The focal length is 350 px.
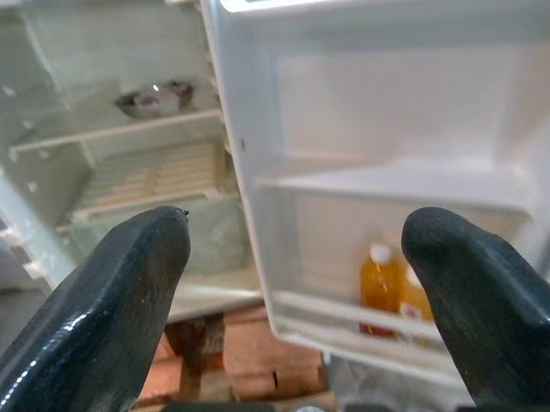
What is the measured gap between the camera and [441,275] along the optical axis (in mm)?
86

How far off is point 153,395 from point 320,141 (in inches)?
27.54

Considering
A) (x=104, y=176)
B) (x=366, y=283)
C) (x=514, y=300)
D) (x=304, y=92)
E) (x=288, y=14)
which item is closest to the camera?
(x=514, y=300)

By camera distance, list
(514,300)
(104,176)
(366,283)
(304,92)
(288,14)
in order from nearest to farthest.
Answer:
(514,300) < (288,14) < (304,92) < (366,283) < (104,176)

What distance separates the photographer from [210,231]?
760 mm

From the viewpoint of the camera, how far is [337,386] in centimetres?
82.7

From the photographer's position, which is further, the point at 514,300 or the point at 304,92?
the point at 304,92

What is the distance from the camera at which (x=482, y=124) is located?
1.257ft

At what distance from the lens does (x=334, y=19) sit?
340 millimetres

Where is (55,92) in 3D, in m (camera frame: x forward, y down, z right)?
(0.768, -0.249, -0.487)

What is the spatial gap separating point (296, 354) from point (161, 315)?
702 millimetres

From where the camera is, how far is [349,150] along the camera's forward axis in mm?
454

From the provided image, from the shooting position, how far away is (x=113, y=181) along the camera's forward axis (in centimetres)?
77.5

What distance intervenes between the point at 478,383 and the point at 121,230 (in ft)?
0.274

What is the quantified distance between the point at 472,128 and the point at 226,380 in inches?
30.55

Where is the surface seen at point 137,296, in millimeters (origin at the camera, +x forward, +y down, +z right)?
(69, 18, -27)

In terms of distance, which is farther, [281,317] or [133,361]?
[281,317]

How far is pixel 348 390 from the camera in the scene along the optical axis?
0.818 m

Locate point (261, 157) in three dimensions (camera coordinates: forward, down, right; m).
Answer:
(0.445, -0.061, -0.020)

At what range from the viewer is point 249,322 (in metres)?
0.780

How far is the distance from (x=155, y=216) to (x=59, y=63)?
0.867 meters

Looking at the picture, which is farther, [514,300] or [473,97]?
[473,97]

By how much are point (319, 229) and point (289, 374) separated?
38.4cm
